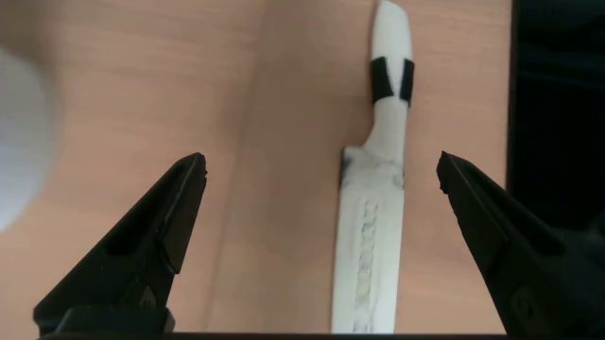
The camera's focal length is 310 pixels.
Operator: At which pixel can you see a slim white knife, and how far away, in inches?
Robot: (372, 217), 8.9 in
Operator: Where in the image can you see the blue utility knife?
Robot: I'd need a view that shows the blue utility knife, and this one doesn't.
